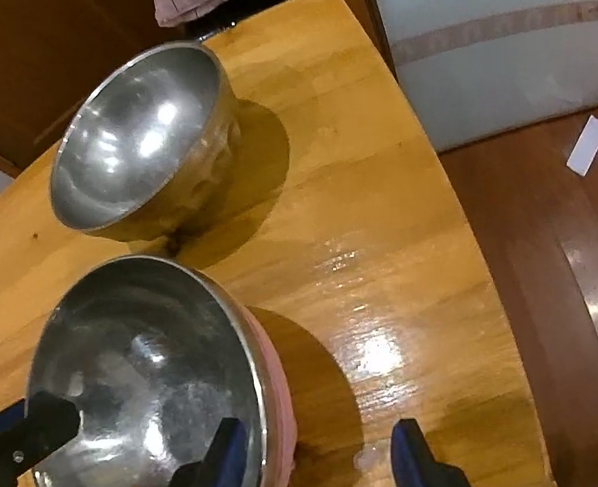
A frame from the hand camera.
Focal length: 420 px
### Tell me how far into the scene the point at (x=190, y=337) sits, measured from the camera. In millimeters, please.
148mm

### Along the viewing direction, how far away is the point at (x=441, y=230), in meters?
0.174m

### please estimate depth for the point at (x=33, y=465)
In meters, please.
0.124m

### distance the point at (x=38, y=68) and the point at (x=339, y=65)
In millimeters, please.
1257mm

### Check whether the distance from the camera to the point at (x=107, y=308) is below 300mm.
Yes

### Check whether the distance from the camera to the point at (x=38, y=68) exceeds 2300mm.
No

